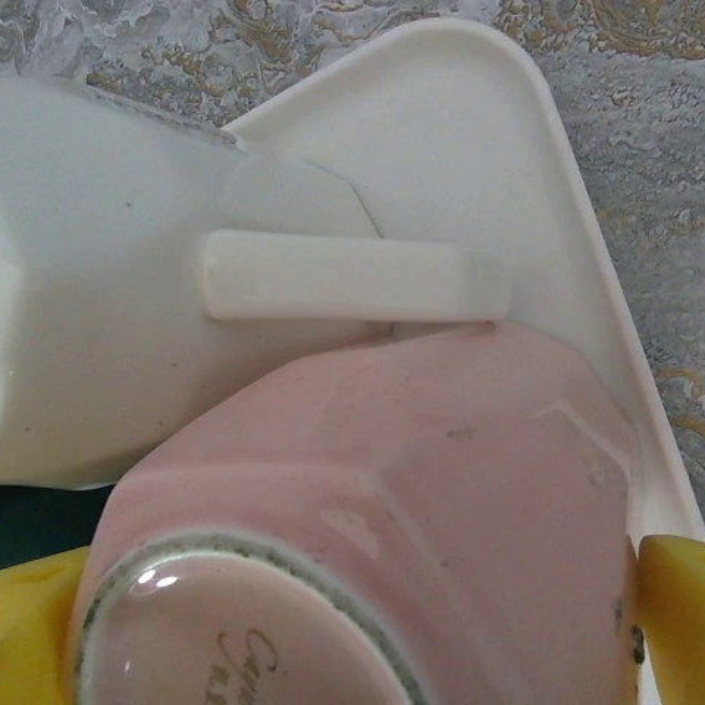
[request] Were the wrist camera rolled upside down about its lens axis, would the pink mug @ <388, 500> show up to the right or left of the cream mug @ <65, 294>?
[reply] left
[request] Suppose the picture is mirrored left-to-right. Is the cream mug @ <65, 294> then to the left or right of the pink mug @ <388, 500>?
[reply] right
